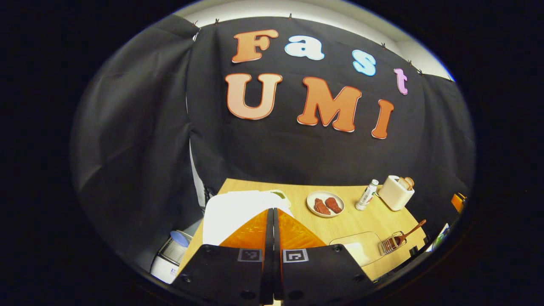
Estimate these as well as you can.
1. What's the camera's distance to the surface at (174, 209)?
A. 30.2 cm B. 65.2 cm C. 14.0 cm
B
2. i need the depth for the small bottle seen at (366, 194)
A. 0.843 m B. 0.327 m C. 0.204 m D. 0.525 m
D
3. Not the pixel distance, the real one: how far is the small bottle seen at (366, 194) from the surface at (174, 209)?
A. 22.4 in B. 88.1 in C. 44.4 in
C
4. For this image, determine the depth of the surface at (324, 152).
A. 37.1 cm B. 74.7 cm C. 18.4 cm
B
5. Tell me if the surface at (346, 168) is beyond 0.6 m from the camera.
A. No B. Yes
B
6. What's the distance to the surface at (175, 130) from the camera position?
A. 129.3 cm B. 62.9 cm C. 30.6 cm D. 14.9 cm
B
